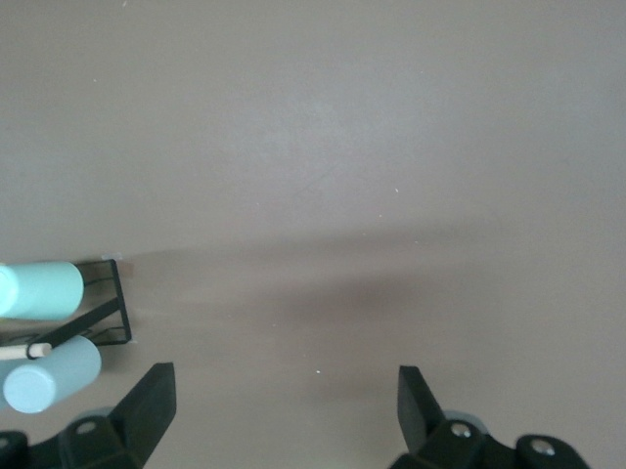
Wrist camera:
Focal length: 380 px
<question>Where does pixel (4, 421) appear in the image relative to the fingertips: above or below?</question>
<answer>Below</answer>
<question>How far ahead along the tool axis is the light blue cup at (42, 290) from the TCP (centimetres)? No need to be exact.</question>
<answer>27 centimetres</answer>
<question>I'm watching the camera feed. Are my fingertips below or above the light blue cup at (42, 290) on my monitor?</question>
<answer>Below</answer>
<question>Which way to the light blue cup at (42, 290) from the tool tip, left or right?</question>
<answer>Left</answer>
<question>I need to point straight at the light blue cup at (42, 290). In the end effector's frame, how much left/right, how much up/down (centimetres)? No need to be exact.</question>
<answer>30 centimetres left / 3 centimetres down</answer>
